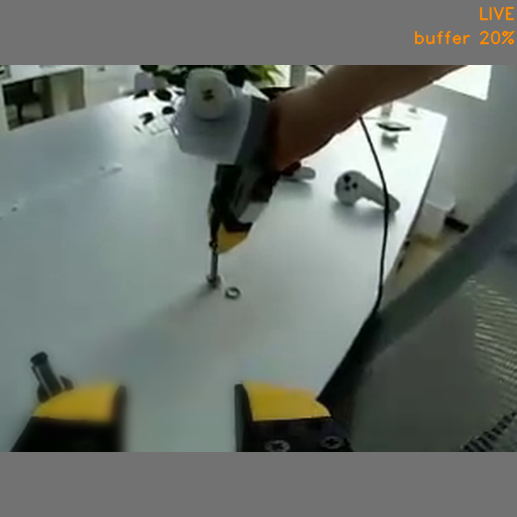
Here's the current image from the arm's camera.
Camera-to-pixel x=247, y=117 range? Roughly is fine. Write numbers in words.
Twenty-seven centimetres
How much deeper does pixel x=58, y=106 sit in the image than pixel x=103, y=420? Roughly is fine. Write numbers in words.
Three hundred three centimetres
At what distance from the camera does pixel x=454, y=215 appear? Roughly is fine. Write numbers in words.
Two hundred thirty-one centimetres
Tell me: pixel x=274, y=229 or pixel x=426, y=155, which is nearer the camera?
Pixel x=274, y=229
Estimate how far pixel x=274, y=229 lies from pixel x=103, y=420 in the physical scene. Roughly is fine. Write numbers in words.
Fifty centimetres
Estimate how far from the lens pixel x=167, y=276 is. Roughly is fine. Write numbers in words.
Forty-five centimetres
